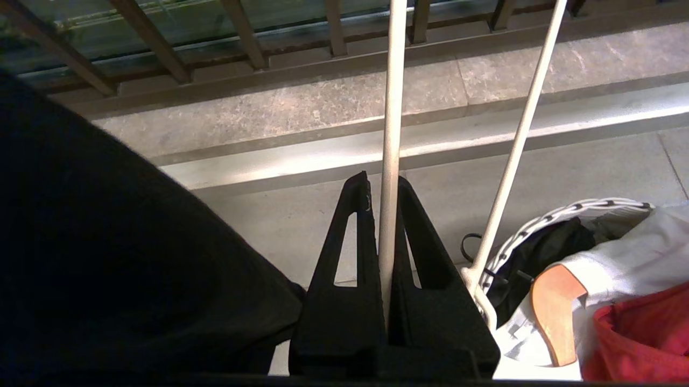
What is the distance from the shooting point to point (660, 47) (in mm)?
562

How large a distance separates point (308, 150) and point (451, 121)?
0.922 ft

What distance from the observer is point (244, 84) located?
22.62 inches

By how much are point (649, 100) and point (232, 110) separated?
80.0cm

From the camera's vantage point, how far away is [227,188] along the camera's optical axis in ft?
2.595

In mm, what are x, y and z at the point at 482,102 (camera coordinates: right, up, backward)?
(222, 155, -568)

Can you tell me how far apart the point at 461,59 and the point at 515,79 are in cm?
9.3

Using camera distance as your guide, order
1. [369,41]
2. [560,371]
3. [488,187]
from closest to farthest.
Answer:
[560,371] < [369,41] < [488,187]

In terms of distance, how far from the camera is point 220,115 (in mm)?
595

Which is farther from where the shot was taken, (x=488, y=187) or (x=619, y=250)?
(x=488, y=187)

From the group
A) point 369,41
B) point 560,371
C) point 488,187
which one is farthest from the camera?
point 488,187

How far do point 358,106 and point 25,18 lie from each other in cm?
45.8

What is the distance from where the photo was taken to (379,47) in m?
0.552

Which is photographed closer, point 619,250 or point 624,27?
point 619,250

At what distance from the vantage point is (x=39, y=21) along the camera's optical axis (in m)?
0.472

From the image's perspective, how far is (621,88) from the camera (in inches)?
22.70

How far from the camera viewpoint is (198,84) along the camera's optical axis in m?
0.558

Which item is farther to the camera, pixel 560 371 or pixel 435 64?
pixel 435 64

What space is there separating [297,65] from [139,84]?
257 millimetres

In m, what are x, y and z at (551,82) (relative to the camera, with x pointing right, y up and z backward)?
(0.334, 0.188, -0.566)

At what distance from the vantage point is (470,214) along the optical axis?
77.9cm

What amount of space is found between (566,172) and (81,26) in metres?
0.936

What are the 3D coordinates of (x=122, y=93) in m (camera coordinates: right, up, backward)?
(-0.358, 0.169, -0.565)
